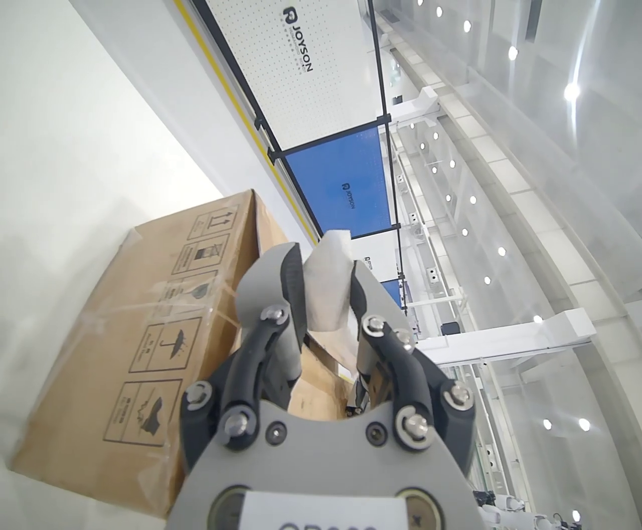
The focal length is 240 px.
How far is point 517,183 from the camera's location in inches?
217.92

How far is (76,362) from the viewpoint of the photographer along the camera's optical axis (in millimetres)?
167

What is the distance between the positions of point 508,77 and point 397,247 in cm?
542.9

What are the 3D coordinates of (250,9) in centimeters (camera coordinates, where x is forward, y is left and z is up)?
(144.0, 50.6, 166.2)

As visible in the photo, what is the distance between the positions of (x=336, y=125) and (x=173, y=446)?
7.855 feet

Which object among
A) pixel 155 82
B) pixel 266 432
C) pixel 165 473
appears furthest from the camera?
pixel 155 82

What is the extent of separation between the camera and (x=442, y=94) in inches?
269.51

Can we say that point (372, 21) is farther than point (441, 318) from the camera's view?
No

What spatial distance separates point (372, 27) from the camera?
158.8cm

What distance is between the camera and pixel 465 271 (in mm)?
6803

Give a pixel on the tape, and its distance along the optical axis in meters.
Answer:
[328,282], 0.121 meters

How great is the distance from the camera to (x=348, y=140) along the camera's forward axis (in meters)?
2.201

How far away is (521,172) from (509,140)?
34.50 inches

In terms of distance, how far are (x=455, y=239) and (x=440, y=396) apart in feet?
27.140

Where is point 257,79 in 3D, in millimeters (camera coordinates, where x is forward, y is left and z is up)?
(1781, 546, 1429)

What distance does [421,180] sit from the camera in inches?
314.35

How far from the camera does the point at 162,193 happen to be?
1.055 feet

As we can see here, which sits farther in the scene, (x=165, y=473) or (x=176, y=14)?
(x=176, y=14)
